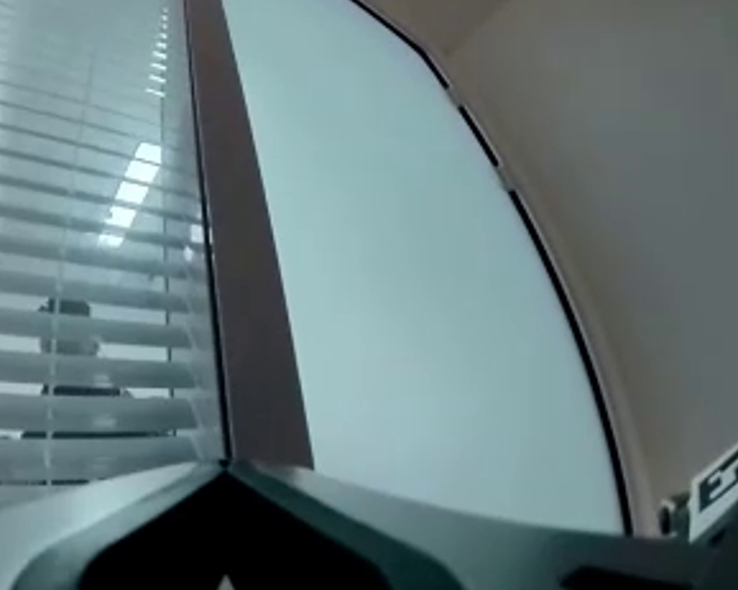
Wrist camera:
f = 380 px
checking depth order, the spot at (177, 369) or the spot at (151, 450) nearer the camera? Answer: spot at (151, 450)
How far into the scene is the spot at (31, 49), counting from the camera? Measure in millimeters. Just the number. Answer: 178
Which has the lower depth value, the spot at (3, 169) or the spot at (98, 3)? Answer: spot at (3, 169)
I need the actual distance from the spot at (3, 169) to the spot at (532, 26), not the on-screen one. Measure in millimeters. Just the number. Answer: 1700
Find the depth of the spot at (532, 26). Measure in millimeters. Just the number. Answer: 1306
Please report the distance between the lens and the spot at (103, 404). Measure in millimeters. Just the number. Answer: 147
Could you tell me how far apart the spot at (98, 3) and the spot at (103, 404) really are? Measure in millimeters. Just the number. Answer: 365
